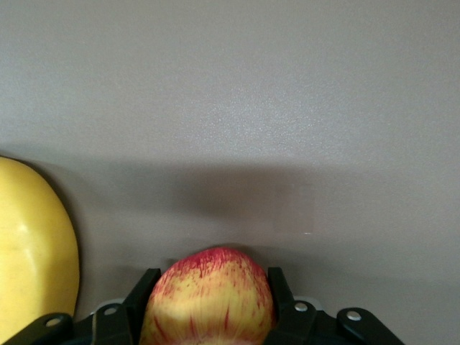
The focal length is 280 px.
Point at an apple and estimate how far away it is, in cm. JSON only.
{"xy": [211, 300], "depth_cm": 11.6}
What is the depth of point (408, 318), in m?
0.166
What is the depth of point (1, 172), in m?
0.153
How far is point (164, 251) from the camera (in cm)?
17.2
